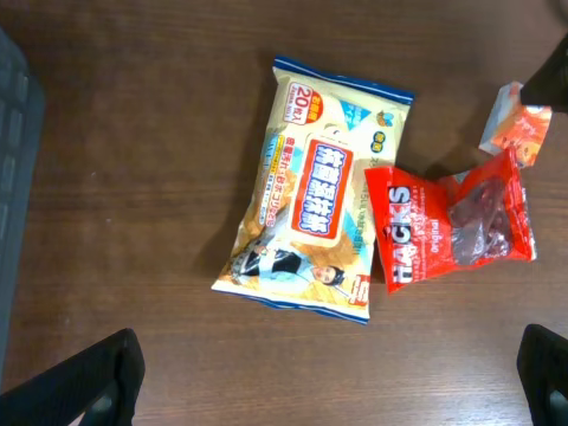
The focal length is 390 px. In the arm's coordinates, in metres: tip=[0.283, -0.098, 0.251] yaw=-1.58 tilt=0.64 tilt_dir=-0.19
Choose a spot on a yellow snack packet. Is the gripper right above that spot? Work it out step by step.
Yellow snack packet: at (299, 264)
Spot straight below the gripper: (296, 300)
Offset right in the picture ~ 0.003 m
Offset up in the picture ~ 0.030 m
Picture right, in the arm's axes = (cos(yaw), sin(yaw)) = (cos(-1.58), sin(-1.58)) = (-0.009, -1.000)
Picture up, in the arm's axes = (-sin(yaw), cos(yaw)) = (1.000, -0.009)
Move = offset right * picture right + offset up * picture up = 0.003 * (-0.009, -1.000) + 0.030 * (1.000, -0.009) = (0.030, -0.003) m
Target = tip + move = (0.283, -0.098) + (0.030, -0.003) = (0.313, -0.101) m
Length of the move = sqrt(0.030**2 + (-0.003)**2) = 0.030 m
Lined up (within 0.02 m)? 0.030 >= 0.02, so no
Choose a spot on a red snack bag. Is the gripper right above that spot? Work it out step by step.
Red snack bag: at (452, 223)
Spot straight below the gripper: (296, 300)
Offset right in the picture ~ 0.136 m
Offset up in the picture ~ 0.067 m
Picture right, in the arm's axes = (cos(yaw), sin(yaw)) = (cos(-1.58), sin(-1.58)) = (-0.009, -1.000)
Picture up, in the arm's axes = (-sin(yaw), cos(yaw)) = (1.000, -0.009)
Move = offset right * picture right + offset up * picture up = 0.136 * (-0.009, -1.000) + 0.067 * (1.000, -0.009) = (0.066, -0.137) m
Target = tip + move = (0.283, -0.098) + (0.066, -0.137) = (0.349, -0.235) m
Length of the move = sqrt(0.066**2 + (-0.137)**2) = 0.152 m
Lined up (within 0.02 m)? 0.152 >= 0.02, so no
